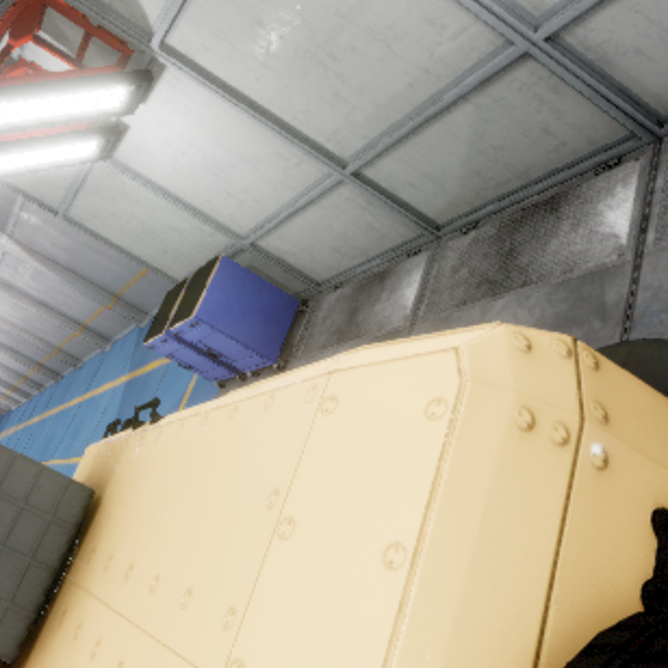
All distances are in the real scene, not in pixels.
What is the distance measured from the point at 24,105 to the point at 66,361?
65.6 ft

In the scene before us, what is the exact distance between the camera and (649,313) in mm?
4042

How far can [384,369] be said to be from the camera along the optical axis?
164cm

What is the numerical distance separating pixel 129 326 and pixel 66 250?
3745mm

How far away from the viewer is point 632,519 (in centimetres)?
157

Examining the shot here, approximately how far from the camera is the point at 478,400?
147 cm

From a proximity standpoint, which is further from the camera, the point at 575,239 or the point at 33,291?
the point at 33,291

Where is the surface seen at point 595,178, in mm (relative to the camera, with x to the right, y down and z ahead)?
(1681, -1055, 4955)

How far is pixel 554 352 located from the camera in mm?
1631

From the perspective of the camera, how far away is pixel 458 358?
59.6 inches

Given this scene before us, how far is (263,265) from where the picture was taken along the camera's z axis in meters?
7.92

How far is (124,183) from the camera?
23.6 ft

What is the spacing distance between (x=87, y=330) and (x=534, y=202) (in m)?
16.9

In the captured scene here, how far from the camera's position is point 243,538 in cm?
170

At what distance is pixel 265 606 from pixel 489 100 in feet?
13.4

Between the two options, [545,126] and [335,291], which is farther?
[335,291]

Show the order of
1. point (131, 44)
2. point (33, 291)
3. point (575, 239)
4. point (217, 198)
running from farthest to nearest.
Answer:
point (33, 291)
point (217, 198)
point (131, 44)
point (575, 239)

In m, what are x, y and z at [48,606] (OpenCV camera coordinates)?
(-1.20, 1.13, 2.83)

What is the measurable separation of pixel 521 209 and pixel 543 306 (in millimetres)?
1062

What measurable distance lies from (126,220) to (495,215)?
14.3 feet

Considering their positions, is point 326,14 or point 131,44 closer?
point 326,14

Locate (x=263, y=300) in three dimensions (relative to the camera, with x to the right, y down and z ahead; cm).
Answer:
(-81, -39, 765)

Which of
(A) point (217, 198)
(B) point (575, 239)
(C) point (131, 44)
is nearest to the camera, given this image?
(B) point (575, 239)
